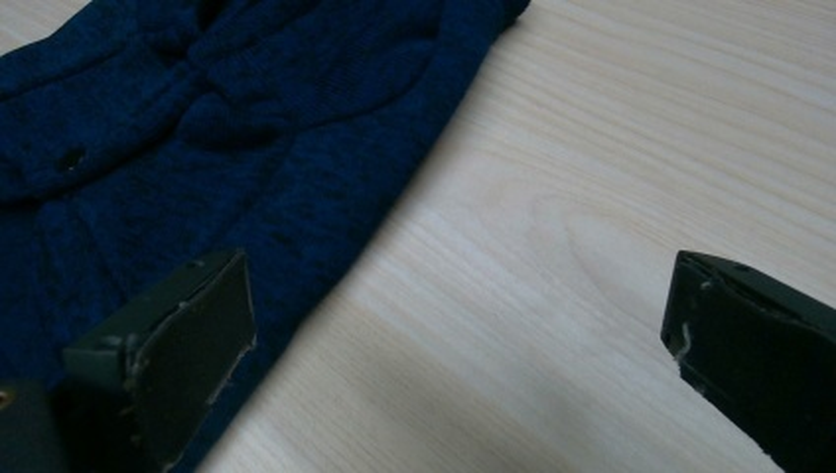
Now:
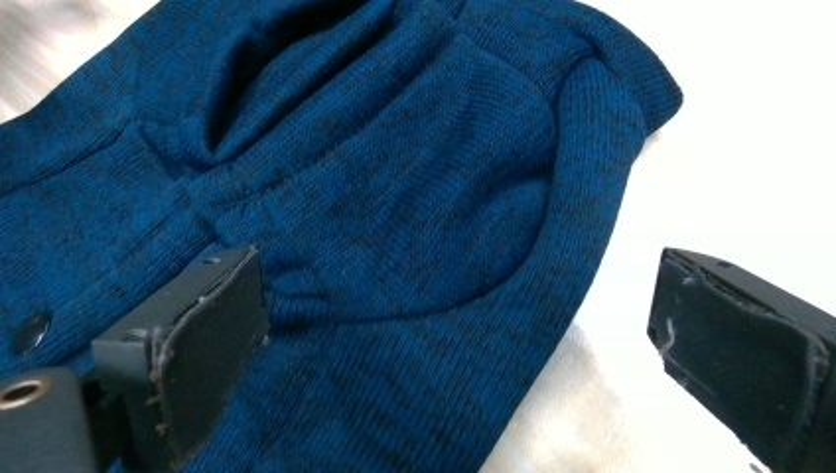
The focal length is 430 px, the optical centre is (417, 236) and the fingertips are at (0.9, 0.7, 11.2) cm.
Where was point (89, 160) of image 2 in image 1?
[103, 64]
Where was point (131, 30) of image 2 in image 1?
out of view
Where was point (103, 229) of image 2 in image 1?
[118, 104]
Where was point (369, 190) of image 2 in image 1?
[316, 52]
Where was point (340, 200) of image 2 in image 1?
[295, 56]
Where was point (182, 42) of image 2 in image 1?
out of view
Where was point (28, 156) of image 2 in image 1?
[52, 63]
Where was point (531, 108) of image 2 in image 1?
out of view
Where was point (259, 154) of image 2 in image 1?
[237, 24]
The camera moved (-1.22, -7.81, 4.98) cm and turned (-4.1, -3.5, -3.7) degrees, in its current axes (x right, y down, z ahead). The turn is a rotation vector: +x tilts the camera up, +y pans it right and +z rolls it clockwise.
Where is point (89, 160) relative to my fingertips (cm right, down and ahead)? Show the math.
Match in image 1: (103, 64)
Lens distortion: small
Corrected for the turn = (103, 64) rotated by (4.1, 3.5, 3.7) degrees = (145, 16)
Disparity in y = 16 − 160 = -144 px
Pixels from centre = 16 − 236 = -220 px
Depth = (focal length × move down − pixels from centre × move ahead) ÷ disparity = (430 × (-7.81) − (-220) × 4.98) ÷ (-144) = (-3358.3 − (-1095.6)) ÷ (-144) = -2262.7 ÷ (-144) = 15.7 cm
Right of the camera = (x − centre x) × depth ÷ focal length = (89 − 417) × 15.7 ÷ 430 = -12.0 cm
Down from the camera = (y − centre y) × depth ÷ focal length = (160 − 236) × 15.7 ÷ 430 = -2.8 cm
Offset = (right, down, depth) − fingertips = (-12.0, -2.8, 15.7) − (0.9, 0.7, 11.2) = (-12.9, -3.5, 4.5) cm
Between the fingers? no
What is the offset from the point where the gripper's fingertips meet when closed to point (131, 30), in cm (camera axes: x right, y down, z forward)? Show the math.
Match in image 1: out of view, so can't triangulate
Depth by eye ≈ 16.8 cm
Right of the camera = (x − centre x) × depth ÷ focal length = (131 − 417) × 16.8 ÷ 430 = -11.2 cm
Down from the camera = (y − centre y) × depth ÷ focal length = (30 − 236) × 16.8 ÷ 430 = -8.0 cm
Offset = (right, down, depth) − fingertips = (-11.2, -8.0, 16.8) − (0.9, 0.7, 11.2) = (-12.1, -8.7, 5.6) cm
Between the fingers? no
